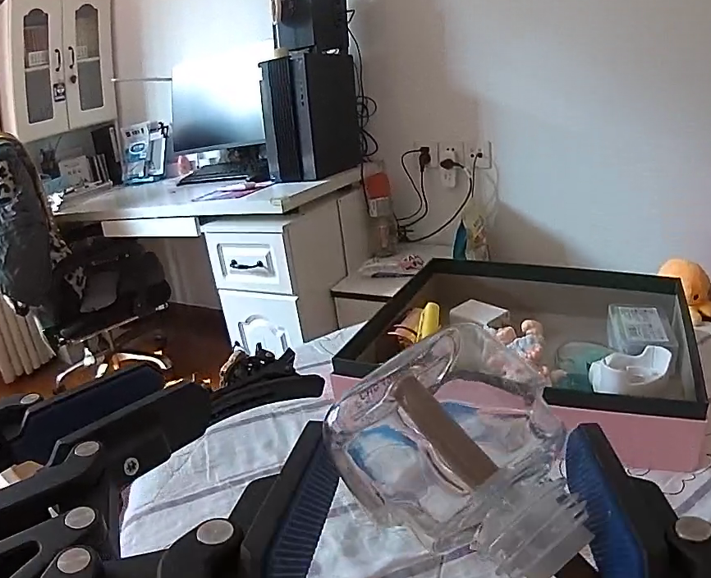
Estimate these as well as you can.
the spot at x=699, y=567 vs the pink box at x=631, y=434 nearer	The spot at x=699, y=567.
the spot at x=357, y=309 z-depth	1.44 m.
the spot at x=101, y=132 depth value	2.29 m.
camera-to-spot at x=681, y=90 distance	1.12 m.
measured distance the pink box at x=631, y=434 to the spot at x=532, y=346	0.10 m.
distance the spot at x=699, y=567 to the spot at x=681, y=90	1.49 m.
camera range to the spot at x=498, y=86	1.39 m.
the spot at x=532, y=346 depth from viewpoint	0.37 m.
